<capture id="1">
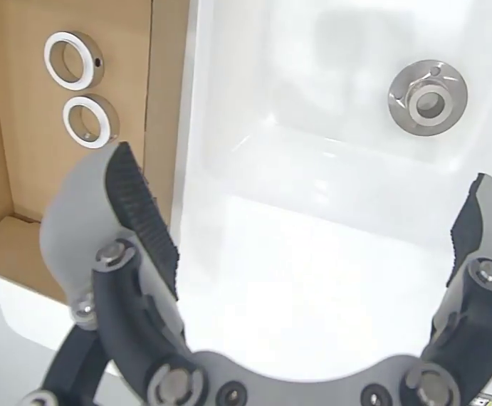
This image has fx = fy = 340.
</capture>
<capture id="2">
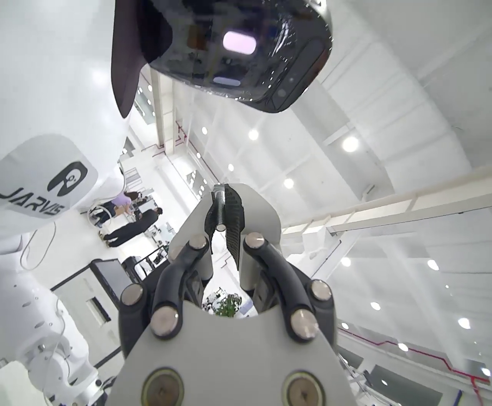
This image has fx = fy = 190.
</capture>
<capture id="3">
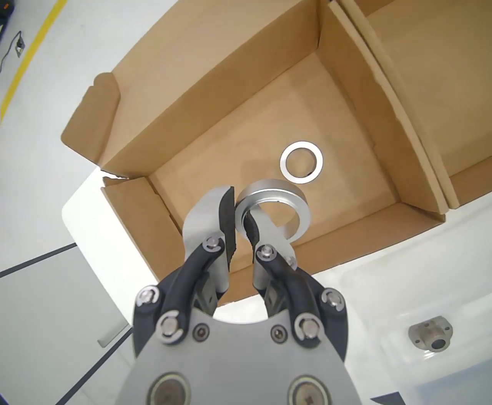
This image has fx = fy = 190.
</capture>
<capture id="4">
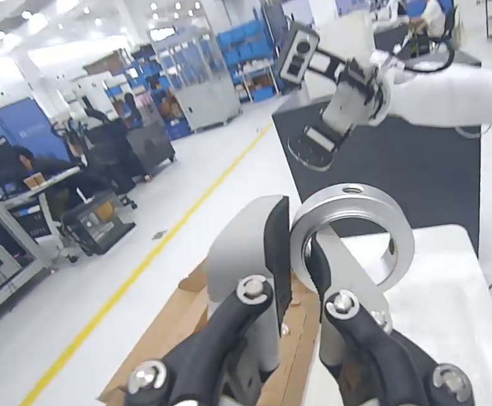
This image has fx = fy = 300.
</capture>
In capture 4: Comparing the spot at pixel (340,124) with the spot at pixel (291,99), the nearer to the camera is the spot at pixel (340,124).
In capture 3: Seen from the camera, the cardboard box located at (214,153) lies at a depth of 10.2 inches.
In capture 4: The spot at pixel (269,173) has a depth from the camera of 127.8 inches.
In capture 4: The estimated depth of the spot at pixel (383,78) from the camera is 15.6 inches.
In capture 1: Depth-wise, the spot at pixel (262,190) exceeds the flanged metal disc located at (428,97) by 4.3 inches.
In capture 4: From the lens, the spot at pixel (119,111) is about 192.8 inches away.
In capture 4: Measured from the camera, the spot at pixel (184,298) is 32.3 inches away.
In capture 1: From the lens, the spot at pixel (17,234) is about 16.9 inches away.
